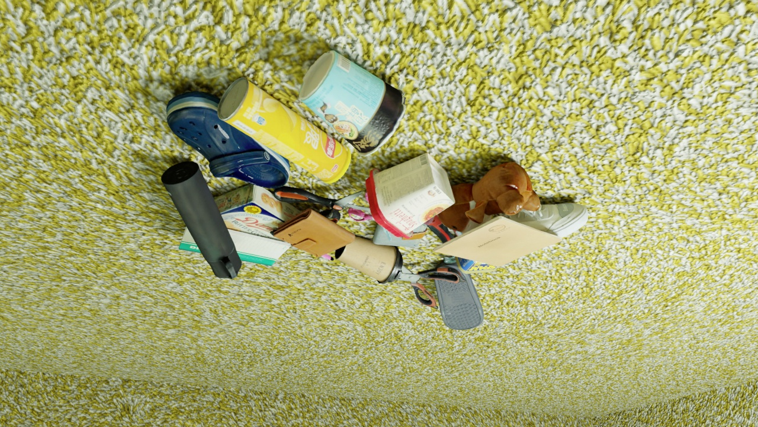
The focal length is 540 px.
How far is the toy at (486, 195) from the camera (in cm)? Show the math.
Edge pixels: (438, 217), (534, 191)
Real size parallel to the image plane ≈ 18.0 cm
Size in pixels = √((534 - 438)² + (217 - 191)²) = 99 px
Distance from the camera = focal length · real size / size in pixels = 540 · 18.0 / 99 = 98.2 cm
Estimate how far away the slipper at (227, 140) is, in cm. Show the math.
Edge pixels: (173, 97), (274, 188)
Real size parallel to the image plane ≈ 21.7 cm
Size in pixels = √((274 - 173)² + (188 - 97)²) = 136 px
Distance from the camera = focal length · real size / size in pixels = 540 · 21.7 / 136 = 86.2 cm
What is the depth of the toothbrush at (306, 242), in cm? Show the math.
Edge pixels: (284, 225), (336, 249)
Real size parallel to the image plane ≈ 12.2 cm
Size in pixels = √((336 - 284)² + (249 - 225)²) = 57 px
Distance from the camera = focal length · real size / size in pixels = 540 · 12.2 / 57 = 115.6 cm
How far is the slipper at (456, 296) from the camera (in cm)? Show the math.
Edge pixels: (447, 263), (467, 329)
Real size parallel to the image plane ≈ 17.9 cm
Size in pixels = √((467 - 447)² + (329 - 263)²) = 69 px
Distance from the camera = focal length · real size / size in pixels = 540 · 17.9 / 69 = 140.1 cm
